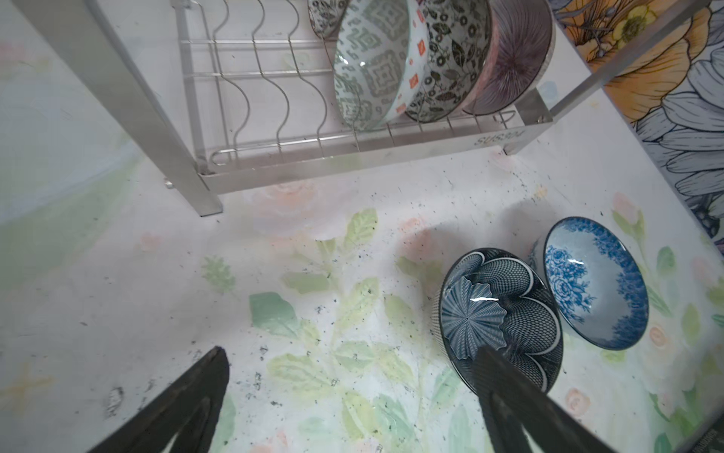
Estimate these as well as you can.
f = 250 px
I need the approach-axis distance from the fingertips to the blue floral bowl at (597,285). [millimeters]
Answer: 154 millimeters
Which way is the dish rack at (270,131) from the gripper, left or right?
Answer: left
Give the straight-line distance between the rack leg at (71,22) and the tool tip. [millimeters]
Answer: 154 millimeters
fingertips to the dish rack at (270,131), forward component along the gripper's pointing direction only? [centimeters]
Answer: 23.8 centimeters
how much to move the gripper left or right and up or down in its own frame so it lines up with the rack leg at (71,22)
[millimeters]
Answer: 99 millimeters left / 106 millimeters up
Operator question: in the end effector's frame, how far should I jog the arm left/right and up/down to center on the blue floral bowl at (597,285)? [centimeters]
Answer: 27.3 centimeters right / 10.0 centimeters down
